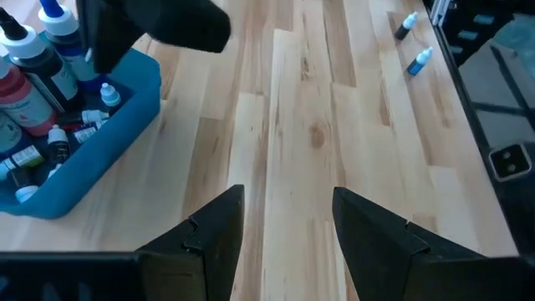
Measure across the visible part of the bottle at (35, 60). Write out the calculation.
True span ≈ 3.3 cm
Opposite edges: (24, 72), (51, 47)
Apparent span = √((51 − 24)² + (72 − 47)²) = 37 px
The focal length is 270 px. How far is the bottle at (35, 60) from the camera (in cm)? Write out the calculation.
Depth = focal length × true span / apparent span = 270 × 3.3 / 37 = 24.1 cm
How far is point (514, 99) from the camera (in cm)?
191.6
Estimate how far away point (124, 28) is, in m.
0.204
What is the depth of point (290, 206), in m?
0.314
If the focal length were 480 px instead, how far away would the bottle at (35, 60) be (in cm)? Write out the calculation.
Depth = focal length × true span / apparent span = 480 × 3.3 / 37 = 42.8 cm
